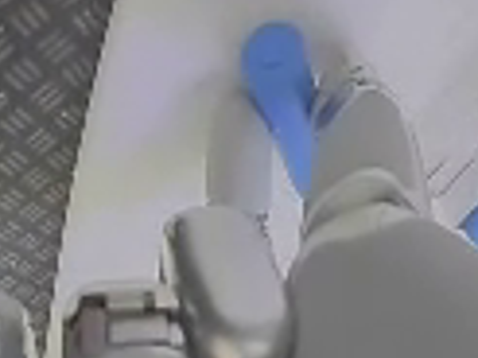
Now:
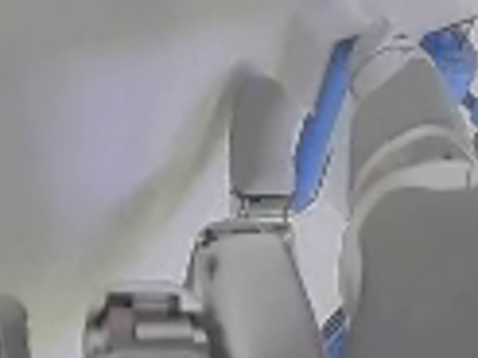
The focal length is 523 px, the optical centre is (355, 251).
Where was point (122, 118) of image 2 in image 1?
[370, 24]
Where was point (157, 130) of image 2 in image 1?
[381, 52]
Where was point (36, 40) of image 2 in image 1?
out of view
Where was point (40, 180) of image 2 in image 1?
[303, 28]
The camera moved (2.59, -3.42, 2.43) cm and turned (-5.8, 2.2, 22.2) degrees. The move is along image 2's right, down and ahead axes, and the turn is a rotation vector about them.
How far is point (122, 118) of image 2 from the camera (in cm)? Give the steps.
In image 1: (370, 24)
Lens distortion: too large to triangulate
Estimated depth ≈ 9.8 cm
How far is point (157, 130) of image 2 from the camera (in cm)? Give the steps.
In image 1: (381, 52)
Lens distortion: too large to triangulate
Estimated depth ≈ 10.9 cm
